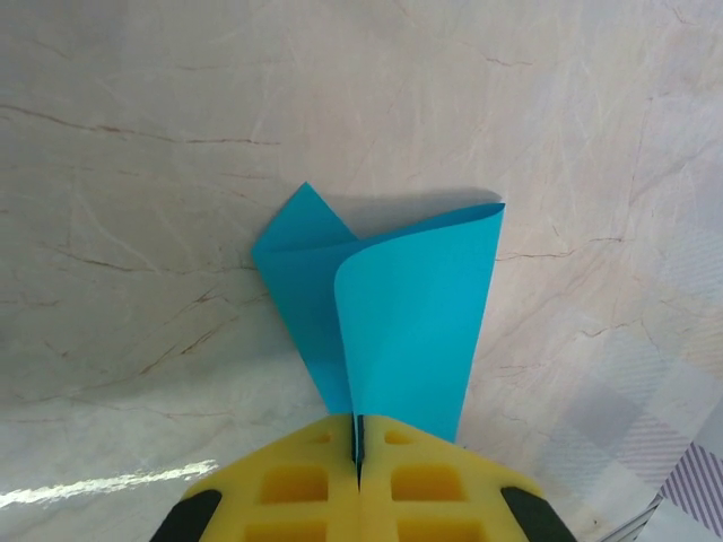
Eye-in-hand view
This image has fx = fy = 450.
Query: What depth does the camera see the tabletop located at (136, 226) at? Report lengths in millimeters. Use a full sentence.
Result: From the look of it, the tabletop located at (136, 226) is 77mm from the camera.
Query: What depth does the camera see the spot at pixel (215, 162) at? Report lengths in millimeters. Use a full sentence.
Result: The distance from the camera to the spot at pixel (215, 162) is 80mm.
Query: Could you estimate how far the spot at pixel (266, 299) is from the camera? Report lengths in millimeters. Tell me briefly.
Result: The camera depth at the spot at pixel (266, 299) is 99mm.
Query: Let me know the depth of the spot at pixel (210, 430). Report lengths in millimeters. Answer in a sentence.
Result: The camera's distance to the spot at pixel (210, 430) comes out to 106mm.
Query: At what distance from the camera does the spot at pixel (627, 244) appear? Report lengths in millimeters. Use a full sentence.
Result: The distance between the lens and the spot at pixel (627, 244) is 192mm.
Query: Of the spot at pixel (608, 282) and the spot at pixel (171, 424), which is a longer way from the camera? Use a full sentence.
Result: Of the spot at pixel (608, 282) and the spot at pixel (171, 424), the one with the larger depth is the spot at pixel (608, 282).
